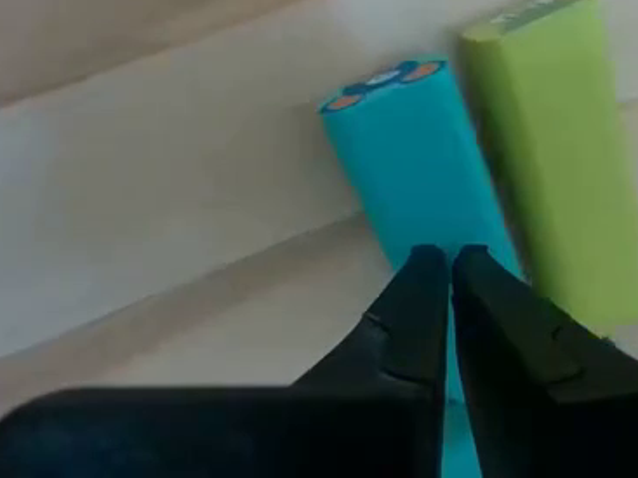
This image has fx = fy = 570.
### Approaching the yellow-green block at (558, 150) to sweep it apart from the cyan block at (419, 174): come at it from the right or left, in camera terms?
Left

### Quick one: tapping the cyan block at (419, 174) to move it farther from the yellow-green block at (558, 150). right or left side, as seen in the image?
Right

